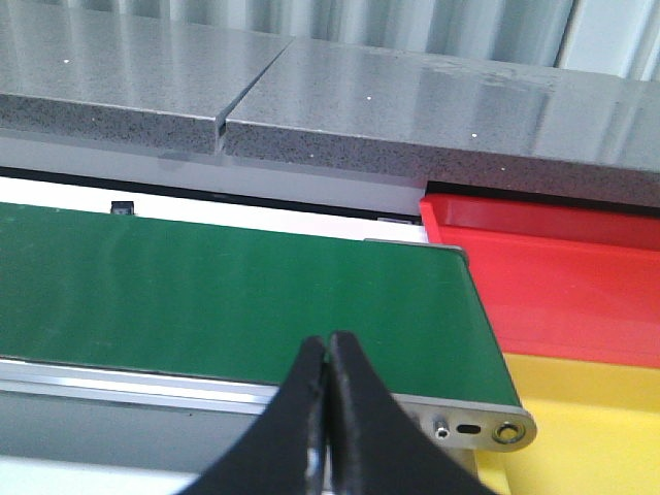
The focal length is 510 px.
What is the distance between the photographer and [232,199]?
0.569m

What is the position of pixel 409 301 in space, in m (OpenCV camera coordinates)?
(0.052, 0.041, 0.316)

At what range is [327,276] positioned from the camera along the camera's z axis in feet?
1.083

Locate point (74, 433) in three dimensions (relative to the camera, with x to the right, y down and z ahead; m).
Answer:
(-0.130, 0.102, 0.264)

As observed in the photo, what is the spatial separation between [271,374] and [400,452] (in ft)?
0.619

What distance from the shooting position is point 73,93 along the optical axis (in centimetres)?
52.8

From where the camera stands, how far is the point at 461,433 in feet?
0.818

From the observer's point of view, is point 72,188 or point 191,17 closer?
point 72,188

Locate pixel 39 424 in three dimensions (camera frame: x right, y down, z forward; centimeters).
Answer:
(-14.6, 9.6, 26.1)

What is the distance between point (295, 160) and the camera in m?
0.526

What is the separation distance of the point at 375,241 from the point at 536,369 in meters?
0.138

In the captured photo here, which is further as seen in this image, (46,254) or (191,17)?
(191,17)

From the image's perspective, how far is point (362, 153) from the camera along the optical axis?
0.517 m

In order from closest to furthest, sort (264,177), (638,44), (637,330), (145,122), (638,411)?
(638,411) → (637,330) → (145,122) → (264,177) → (638,44)

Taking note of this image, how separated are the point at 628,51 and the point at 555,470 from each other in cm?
98.3

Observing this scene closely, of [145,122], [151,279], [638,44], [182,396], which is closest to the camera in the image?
[182,396]

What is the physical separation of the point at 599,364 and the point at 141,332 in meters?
0.289

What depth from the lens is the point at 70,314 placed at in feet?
0.900

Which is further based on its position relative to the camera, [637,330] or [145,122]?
[145,122]

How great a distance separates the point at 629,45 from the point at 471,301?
3.092 ft

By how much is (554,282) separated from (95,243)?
1.301 ft

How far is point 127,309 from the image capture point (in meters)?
0.283

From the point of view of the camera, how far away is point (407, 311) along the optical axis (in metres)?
0.307
